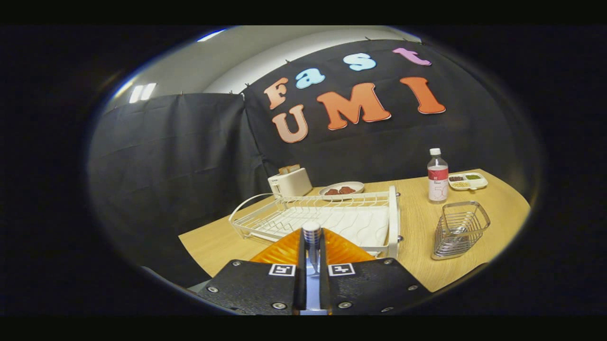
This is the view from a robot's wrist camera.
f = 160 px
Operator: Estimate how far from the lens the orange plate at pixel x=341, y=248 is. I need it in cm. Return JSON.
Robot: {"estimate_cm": 10.4}
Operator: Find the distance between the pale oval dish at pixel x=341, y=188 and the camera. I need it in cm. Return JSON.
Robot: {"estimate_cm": 67.0}
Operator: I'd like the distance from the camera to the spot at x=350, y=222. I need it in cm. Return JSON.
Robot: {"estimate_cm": 38.3}
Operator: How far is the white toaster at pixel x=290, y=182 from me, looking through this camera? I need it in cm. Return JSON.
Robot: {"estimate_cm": 68.2}
